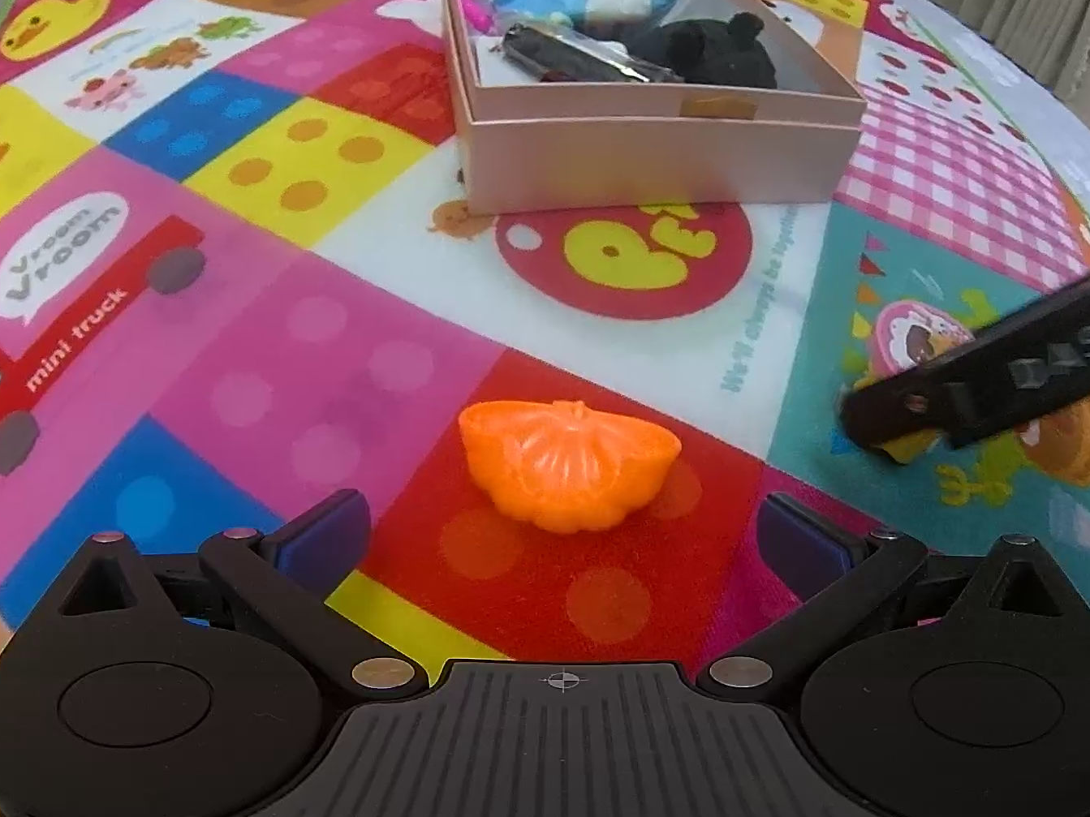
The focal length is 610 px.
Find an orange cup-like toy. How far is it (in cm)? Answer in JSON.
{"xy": [561, 467], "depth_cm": 15.8}
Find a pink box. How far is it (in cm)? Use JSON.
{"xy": [566, 145], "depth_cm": 24.7}
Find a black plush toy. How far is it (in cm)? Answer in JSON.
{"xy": [705, 50], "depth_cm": 27.6}
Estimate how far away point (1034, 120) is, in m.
0.503
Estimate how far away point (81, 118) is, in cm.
28.5
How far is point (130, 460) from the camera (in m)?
0.168
